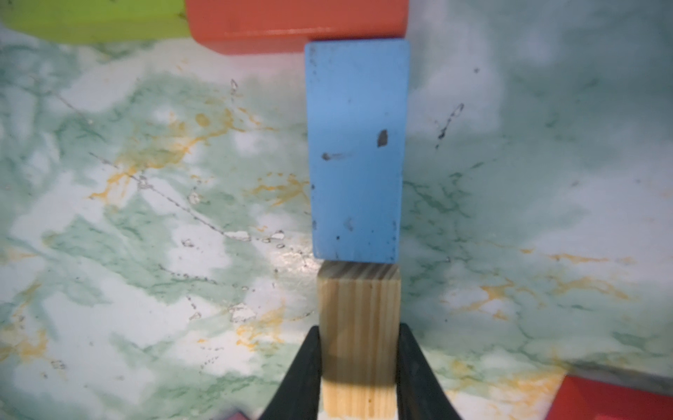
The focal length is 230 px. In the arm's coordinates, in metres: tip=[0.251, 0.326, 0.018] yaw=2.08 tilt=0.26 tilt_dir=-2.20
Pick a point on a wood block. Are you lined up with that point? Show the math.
Wood block: at (358, 305)
Where the gripper would land: (350, 339)
Error right in the image ~ 0.004 m
Error up in the image ~ 0.022 m
Image right, in the arm's axes = (cos(yaw), sin(yaw)) = (cos(2.08), sin(2.08)) = (-0.487, 0.873)
Image up, in the arm's axes = (-sin(yaw), cos(yaw)) = (-0.873, -0.487)
Move = error right * image right + error up * image up = 0.004 * (-0.487, 0.873) + 0.022 * (-0.873, -0.487) = (-0.021, -0.007) m
New position = tip + move = (0.251, 0.326) + (-0.021, -0.007) = (0.230, 0.319) m
Length of the move = sqrt((-0.021)**2 + (-0.007)**2) = 0.022 m
Lined up (within 0.02 m)? 0.022 >= 0.02, so no
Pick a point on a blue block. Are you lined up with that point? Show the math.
Blue block: at (357, 145)
Where the gripper would land: (350, 339)
Error right in the image ~ 0.002 m
Error up in the image ~ 0.071 m
Image right, in the arm's axes = (cos(yaw), sin(yaw)) = (cos(2.08), sin(2.08)) = (-0.487, 0.873)
Image up, in the arm's axes = (-sin(yaw), cos(yaw)) = (-0.873, -0.487)
Move = error right * image right + error up * image up = 0.002 * (-0.487, 0.873) + 0.071 * (-0.873, -0.487) = (-0.063, -0.033) m
New position = tip + move = (0.251, 0.326) + (-0.063, -0.033) = (0.188, 0.293) m
Length of the move = sqrt((-0.063)**2 + (-0.033)**2) = 0.071 m
Lined up (within 0.02 m)? 0.071 >= 0.02, so no
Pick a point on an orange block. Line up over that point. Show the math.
Orange block: at (291, 22)
Where the gripper would land: (350, 339)
Error right in the image ~ -0.016 m
Error up in the image ~ 0.101 m
Image right, in the arm's axes = (cos(yaw), sin(yaw)) = (cos(2.08), sin(2.08)) = (-0.487, 0.873)
Image up, in the arm's axes = (-sin(yaw), cos(yaw)) = (-0.873, -0.487)
Move = error right * image right + error up * image up = -0.016 * (-0.487, 0.873) + 0.101 * (-0.873, -0.487) = (-0.080, -0.063) m
New position = tip + move = (0.251, 0.326) + (-0.080, -0.063) = (0.171, 0.263) m
Length of the move = sqrt((-0.080)**2 + (-0.063)**2) = 0.102 m
Already lined up (within 0.02 m)? 0.102 >= 0.02, so no
